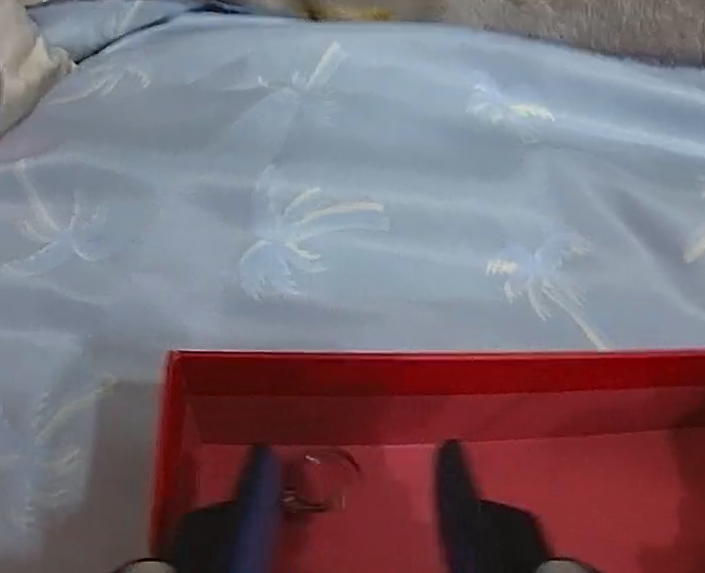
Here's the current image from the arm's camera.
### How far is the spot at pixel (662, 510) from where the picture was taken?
About 17.5 cm.

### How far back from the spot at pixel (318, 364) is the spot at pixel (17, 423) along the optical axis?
About 2.2 cm.

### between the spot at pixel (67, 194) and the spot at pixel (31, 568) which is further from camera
The spot at pixel (67, 194).

